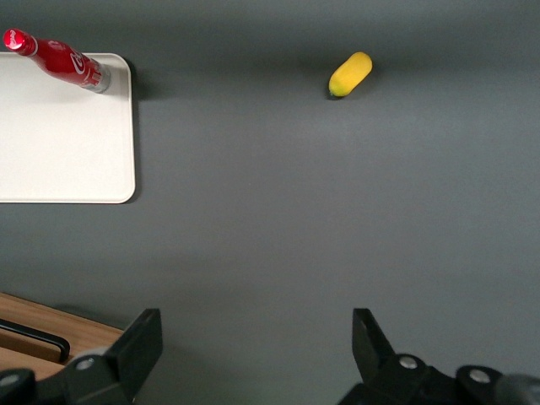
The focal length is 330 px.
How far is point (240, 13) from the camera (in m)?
0.57
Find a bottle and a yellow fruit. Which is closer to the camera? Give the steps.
Bottle: pixel (55, 56), depth ≈ 44.5 cm
Yellow fruit: pixel (355, 69), depth ≈ 53.4 cm
Comparison: 44.5 < 53.4
Closer: bottle
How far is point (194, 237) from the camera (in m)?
0.62
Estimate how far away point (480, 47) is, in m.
0.58
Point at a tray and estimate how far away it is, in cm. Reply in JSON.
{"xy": [66, 135], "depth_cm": 59.2}
